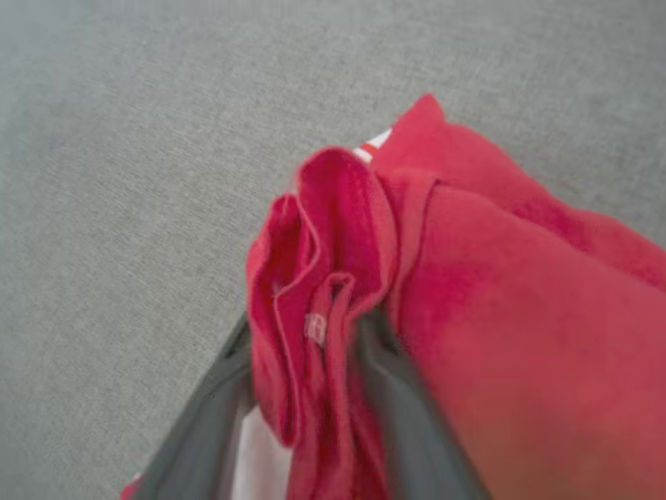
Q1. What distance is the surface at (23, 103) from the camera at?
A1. Around 20.6 cm.

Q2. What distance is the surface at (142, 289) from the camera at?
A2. Around 14.2 cm.

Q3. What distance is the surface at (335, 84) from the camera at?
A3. Around 14.9 cm.

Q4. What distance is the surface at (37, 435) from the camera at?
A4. Around 14.5 cm.

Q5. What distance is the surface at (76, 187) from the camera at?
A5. Around 16.9 cm.

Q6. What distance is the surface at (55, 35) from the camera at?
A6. Around 22.4 cm.

